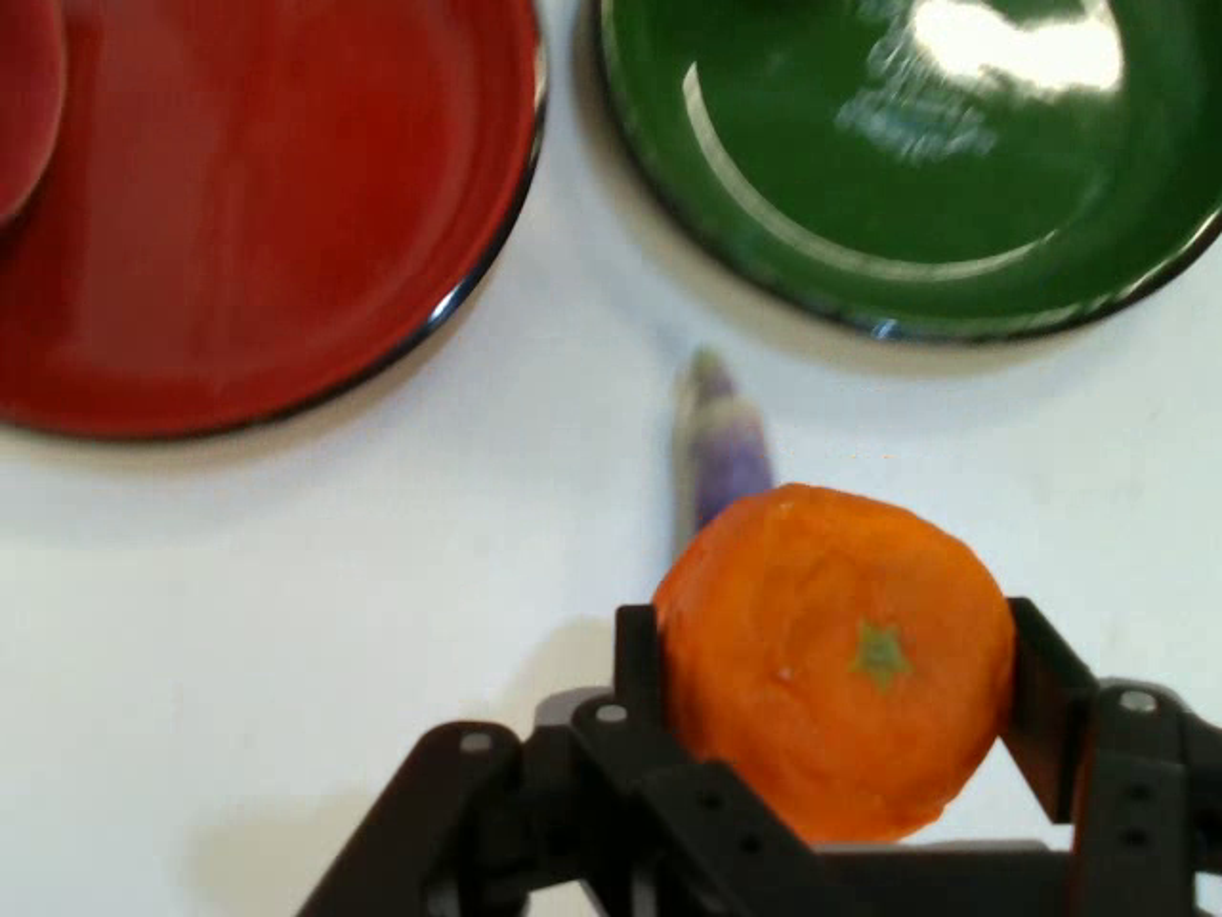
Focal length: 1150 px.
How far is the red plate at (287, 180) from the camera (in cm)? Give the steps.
Actual size: about 16.4 cm
Edge pixels: (20, 218), (514, 218)
Size in the image = 514 - 20 = 494 px
Depth = focal length * actual size / size in the image = 1150 * 16.4 / 494 = 38.2 cm
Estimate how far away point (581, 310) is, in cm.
38.8
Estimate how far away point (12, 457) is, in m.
0.368
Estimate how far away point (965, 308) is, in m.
0.381
